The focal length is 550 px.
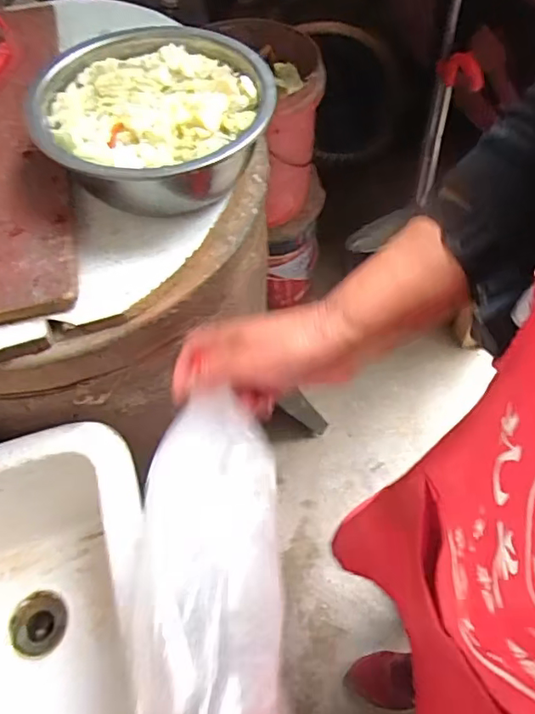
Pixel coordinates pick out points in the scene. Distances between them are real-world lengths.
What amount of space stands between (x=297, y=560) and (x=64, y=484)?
68.6 centimetres

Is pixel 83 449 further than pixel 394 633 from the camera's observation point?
No

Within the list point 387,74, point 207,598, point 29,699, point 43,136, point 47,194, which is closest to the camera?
point 207,598

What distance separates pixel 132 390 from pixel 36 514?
202 millimetres

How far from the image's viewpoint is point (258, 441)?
0.37 m

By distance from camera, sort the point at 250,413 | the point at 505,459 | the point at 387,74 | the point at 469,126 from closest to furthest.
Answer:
the point at 505,459 < the point at 250,413 < the point at 469,126 < the point at 387,74

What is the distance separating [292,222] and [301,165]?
139 millimetres

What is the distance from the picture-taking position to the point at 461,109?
0.98 meters

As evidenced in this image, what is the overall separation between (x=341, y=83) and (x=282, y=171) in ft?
1.56

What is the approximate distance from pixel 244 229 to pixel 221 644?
384 mm

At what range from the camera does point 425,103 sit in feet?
4.75

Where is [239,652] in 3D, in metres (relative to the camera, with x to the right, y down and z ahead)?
(-0.014, 0.156, 0.299)

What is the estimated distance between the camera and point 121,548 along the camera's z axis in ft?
1.67

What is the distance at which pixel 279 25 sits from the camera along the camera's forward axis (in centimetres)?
102.9

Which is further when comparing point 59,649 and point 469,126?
point 469,126

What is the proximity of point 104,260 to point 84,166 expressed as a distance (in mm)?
90

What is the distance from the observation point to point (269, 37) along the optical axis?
3.425ft

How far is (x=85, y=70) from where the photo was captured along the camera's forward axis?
540 millimetres

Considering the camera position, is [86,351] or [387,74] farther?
[387,74]

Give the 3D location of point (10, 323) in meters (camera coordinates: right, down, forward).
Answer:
(-0.218, -0.029, 0.472)

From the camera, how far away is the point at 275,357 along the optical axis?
36.1 cm

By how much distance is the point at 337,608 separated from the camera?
112.9 centimetres

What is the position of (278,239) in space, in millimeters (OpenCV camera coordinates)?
(24, -265, 1217)
